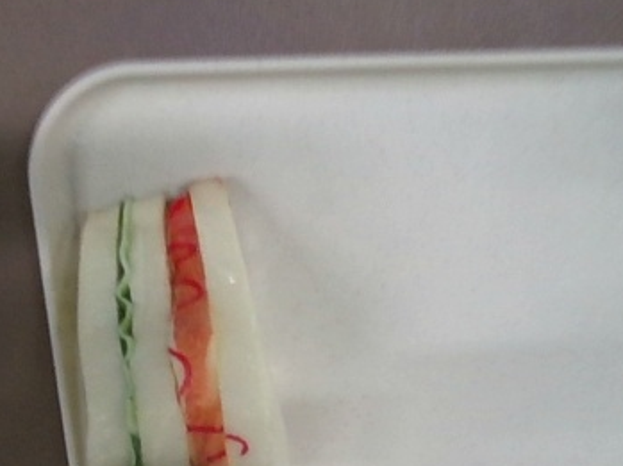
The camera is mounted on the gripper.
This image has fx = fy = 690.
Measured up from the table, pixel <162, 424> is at 7 centimetres.
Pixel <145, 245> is 2 centimetres above the table.
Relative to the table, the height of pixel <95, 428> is 7 centimetres.
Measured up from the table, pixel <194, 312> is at 4 centimetres.
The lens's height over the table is 23 centimetres.
